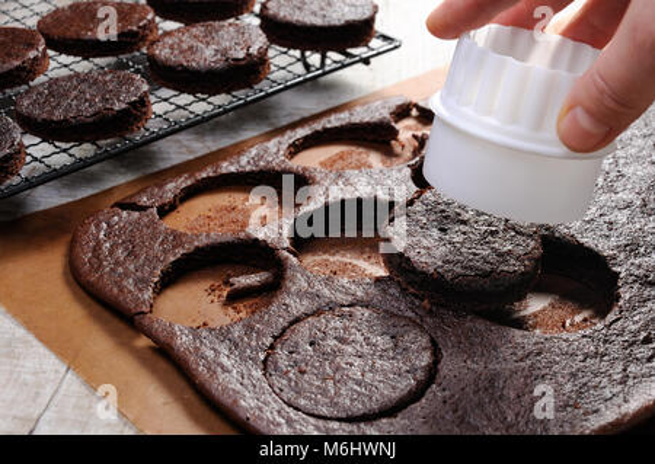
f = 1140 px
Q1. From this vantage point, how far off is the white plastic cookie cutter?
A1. Approximately 33 centimetres

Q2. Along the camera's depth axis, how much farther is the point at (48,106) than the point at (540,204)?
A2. Approximately 13 centimetres

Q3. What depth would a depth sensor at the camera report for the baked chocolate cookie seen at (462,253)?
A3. Approximately 40 centimetres

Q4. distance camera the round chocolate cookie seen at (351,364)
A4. Approximately 37 centimetres

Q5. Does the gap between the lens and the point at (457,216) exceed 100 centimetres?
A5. No

